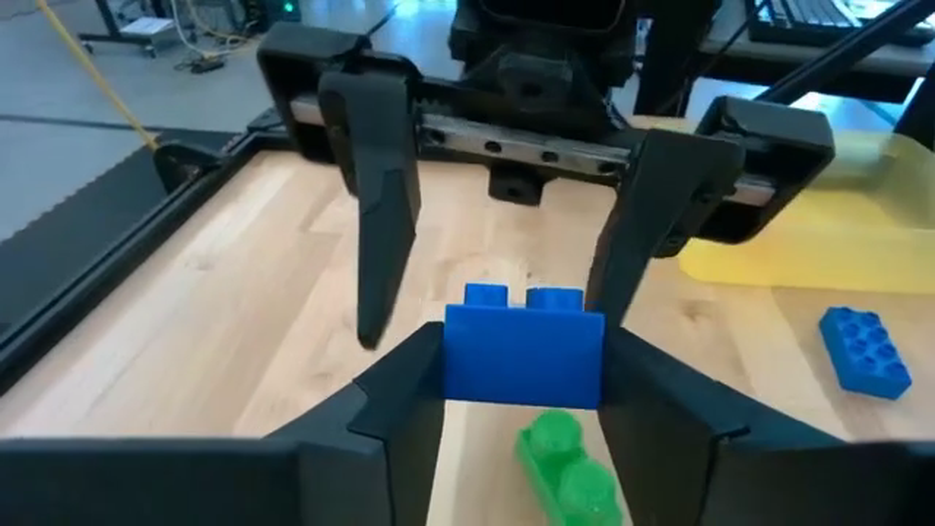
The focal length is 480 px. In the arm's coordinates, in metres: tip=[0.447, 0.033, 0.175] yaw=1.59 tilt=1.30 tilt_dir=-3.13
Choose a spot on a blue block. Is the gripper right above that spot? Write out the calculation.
Blue block: pixel (871, 370)
Spot straight below the gripper: (515, 349)
Error right in the picture ≈ 0.250 m
Error up in the picture ≈ 0.129 m (measured parallel to the ground, though from here the point appears below the landing spot)
Picture right, in the arm's axes = (cos(yaw), sin(yaw)) = (cos(1.59), sin(1.59)) = (-0.019, 1.000)
Picture up, in the arm's axes = (-sin(yaw), cos(yaw)) = (-1.000, -0.019)
Move = error right × picture right + error up × picture up = 0.250 × (-0.019, 1.000) + 0.129 × (-1.000, -0.019) = (-0.134, 0.248) m
New position = tip + move = (0.447, 0.033) + (-0.134, 0.248) = (0.313, 0.281) m
Distance to move = √((-0.134)² + 0.248²) = 0.282 m
Lined up (within 0.02 m)? 0.282 ≥ 0.02, so no
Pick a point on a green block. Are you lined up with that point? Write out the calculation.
Green block: pixel (573, 482)
Spot straight below the gripper: (515, 349)
Error right in the picture ≈ 0.041 m
Error up in the picture ≈ 0.048 m (measured parallel to the ground, though from here the point appears below the landing spot)
Picture right, in the arm's axes = (cos(yaw), sin(yaw)) = (cos(1.59), sin(1.59)) = (-0.019, 1.000)
Picture up, in the arm's axes = (-sin(yaw), cos(yaw)) = (-1.000, -0.019)
Move = error right × picture right + error up × picture up = 0.041 × (-0.019, 1.000) + 0.048 × (-1.000, -0.019) = (-0.049, 0.040) m
New position = tip + move = (0.447, 0.033) + (-0.049, 0.040) = (0.398, 0.073) m
Distance to move = √((-0.049)² + 0.040²) = 0.063 m
Lined up (within 0.02 m)? 0.063 ≥ 0.02, so no
